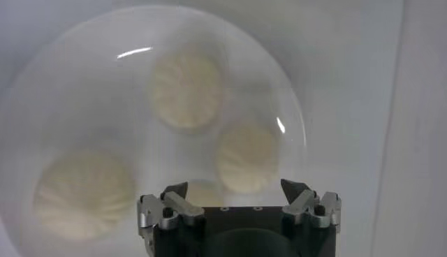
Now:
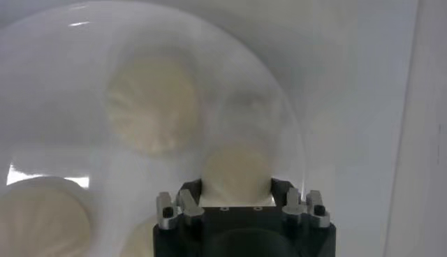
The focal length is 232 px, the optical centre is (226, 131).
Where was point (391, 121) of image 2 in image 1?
[376, 116]
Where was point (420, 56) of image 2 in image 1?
[400, 63]
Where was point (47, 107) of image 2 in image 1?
[104, 89]
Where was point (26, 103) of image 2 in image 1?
[89, 85]
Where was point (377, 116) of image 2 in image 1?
[365, 110]
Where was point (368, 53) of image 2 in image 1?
[357, 58]
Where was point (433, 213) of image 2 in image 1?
[411, 194]
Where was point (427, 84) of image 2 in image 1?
[406, 86]
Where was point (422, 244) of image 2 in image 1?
[402, 220]
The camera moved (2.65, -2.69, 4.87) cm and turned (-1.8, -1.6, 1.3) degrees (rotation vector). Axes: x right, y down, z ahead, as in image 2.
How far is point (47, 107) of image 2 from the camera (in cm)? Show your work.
Match in image 1: (104, 89)
Lens distortion: small
Without the rotation = (104, 89) rotated by (1.8, 1.6, -1.3) degrees = (110, 85)
Disparity in x = 110 - 47 = 63 px
Pixels from centre = 110 - 226 = -116 px
Depth = (focal length * move right - pixels from centre * move ahead) / disparity = (232 * 2.65 - (-116) * 4.87) / 63 = (614.8 - (-564.92)) / 63 = 1179.72 / 63 = 18.7 cm
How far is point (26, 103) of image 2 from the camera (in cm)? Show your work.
Match in image 1: (89, 85)
Lens distortion: small
Without the rotation = (89, 85) rotated by (1.8, 1.6, -1.3) degrees = (96, 81)
Disparity in x = 96 - 26 = 70 px
Pixels from centre = 96 - 226 = -130 px
Depth = (focal length * move right - pixels from centre * move ahead) / disparity = (232 * 2.65 - (-130) * 4.87) / 70 = (614.8 - (-633.1)) / 70 = 1247.9 / 70 = 17.8 cm
